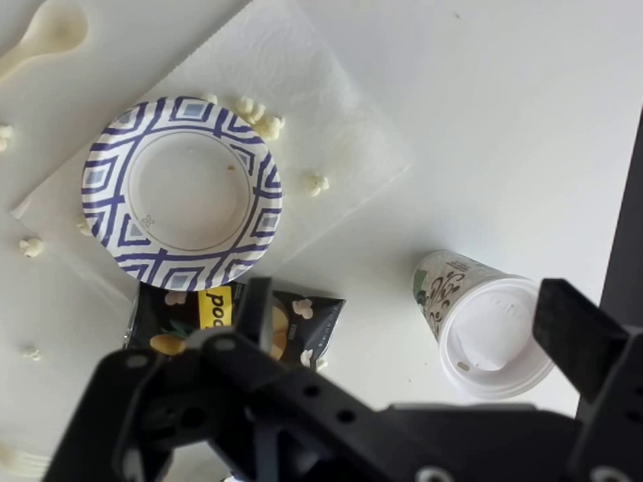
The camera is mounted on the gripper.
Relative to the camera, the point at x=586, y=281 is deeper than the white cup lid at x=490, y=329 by 12.4cm.
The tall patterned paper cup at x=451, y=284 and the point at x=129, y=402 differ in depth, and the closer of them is the point at x=129, y=402.
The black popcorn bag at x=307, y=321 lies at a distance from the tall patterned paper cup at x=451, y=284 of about 12.4cm.
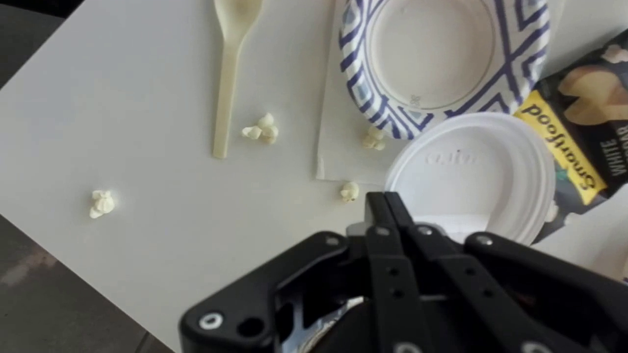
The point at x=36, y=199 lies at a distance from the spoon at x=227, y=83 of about 19.2cm.
